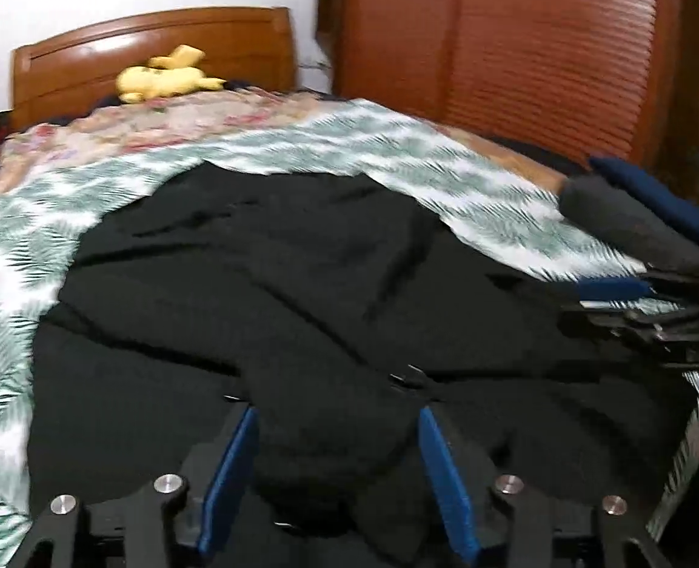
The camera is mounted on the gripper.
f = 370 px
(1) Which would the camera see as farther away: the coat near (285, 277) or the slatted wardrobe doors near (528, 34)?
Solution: The slatted wardrobe doors
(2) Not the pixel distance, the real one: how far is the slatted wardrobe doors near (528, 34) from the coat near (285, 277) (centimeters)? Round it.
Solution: 95 cm
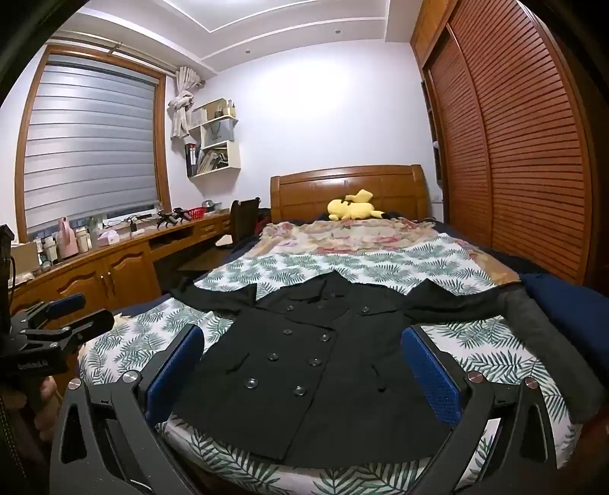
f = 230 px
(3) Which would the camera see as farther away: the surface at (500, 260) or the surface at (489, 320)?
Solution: The surface at (500, 260)
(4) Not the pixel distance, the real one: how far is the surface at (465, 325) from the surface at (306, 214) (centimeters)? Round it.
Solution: 180 cm
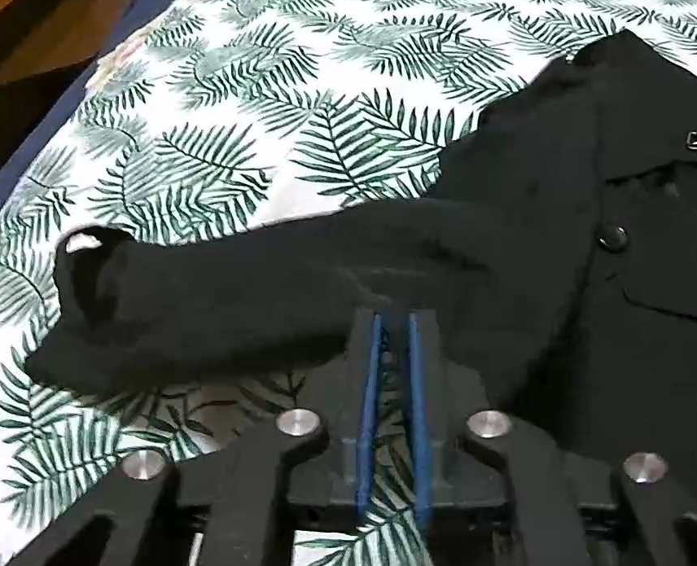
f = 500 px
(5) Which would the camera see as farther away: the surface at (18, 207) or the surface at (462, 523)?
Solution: The surface at (18, 207)
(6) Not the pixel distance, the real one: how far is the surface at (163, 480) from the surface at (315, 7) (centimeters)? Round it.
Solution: 64 cm
